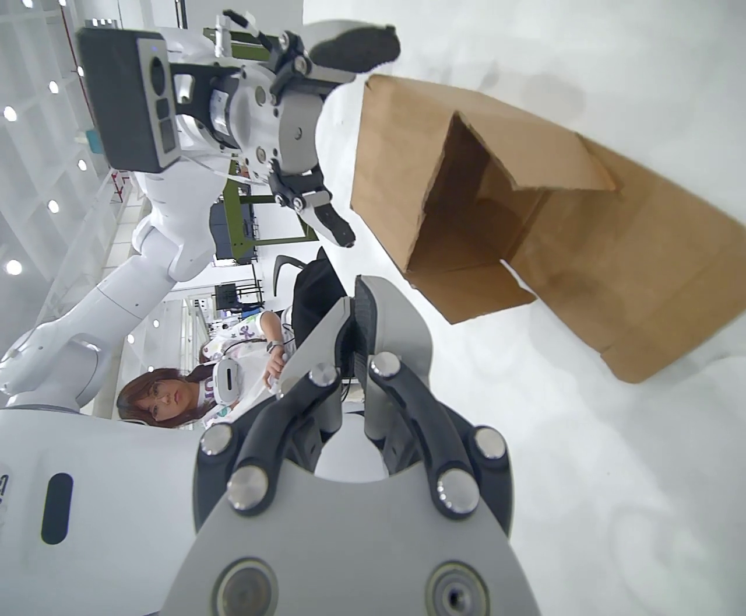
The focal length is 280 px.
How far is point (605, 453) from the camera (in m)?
0.144
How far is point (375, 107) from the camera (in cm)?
15.3
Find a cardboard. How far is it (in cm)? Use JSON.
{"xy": [467, 185], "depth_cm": 18.5}
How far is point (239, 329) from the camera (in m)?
1.057
